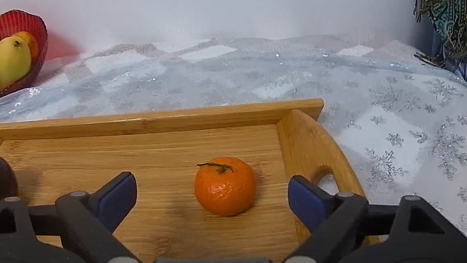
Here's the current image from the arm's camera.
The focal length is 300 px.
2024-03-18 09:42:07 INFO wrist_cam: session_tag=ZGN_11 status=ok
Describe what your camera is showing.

An open gripper with dark finger pads is in front of a wooden tray holding a small orange citrus fruit, on a table covered with a snowflake-patterned cloth, with a red bowl of fruit in the corner.

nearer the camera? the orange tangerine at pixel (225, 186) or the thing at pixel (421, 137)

orange tangerine

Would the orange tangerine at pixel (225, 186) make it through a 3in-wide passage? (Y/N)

Y

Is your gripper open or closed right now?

Your gripper is open, with its two fingers spread apart.

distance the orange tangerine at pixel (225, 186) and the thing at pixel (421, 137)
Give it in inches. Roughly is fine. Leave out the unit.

8

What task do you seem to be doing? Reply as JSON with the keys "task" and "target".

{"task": "reaching to pick up a fruit from a wooden tray", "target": "small orange citrus fruit"}

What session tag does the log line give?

ZGN_11

